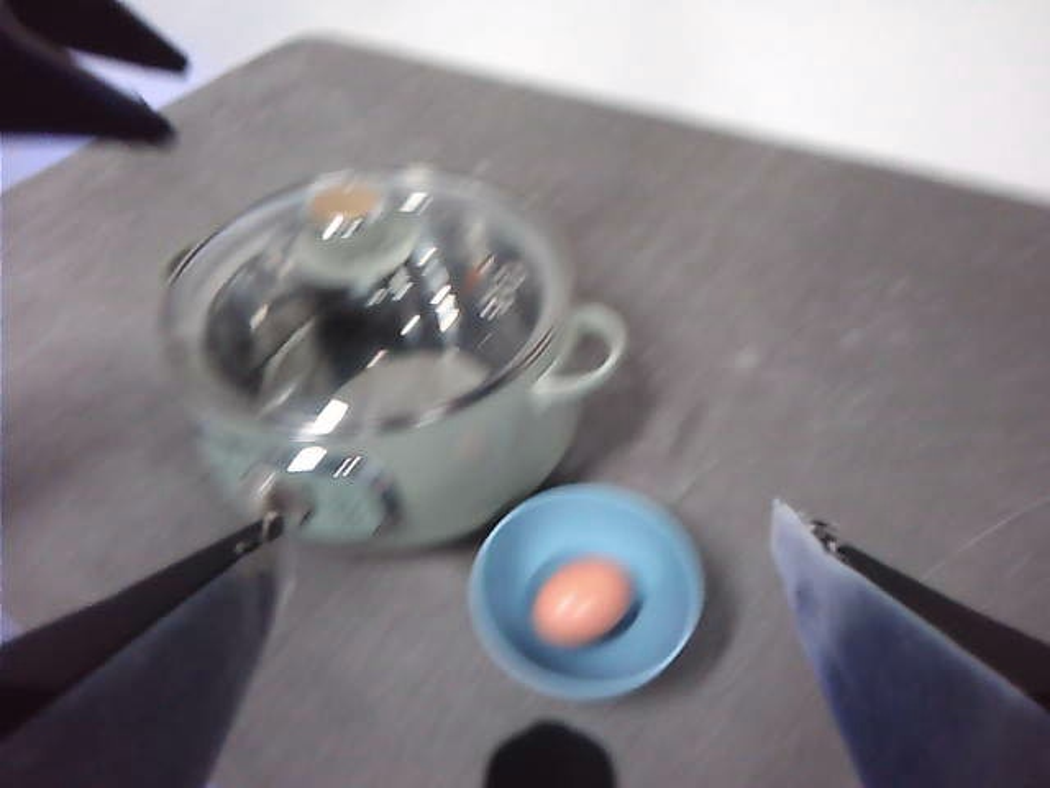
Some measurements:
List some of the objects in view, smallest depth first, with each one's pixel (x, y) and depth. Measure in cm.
orange egg: [583, 600]; 40.4 cm
blue bowl: [553, 527]; 43.7 cm
glass pot lid: [350, 301]; 52.7 cm

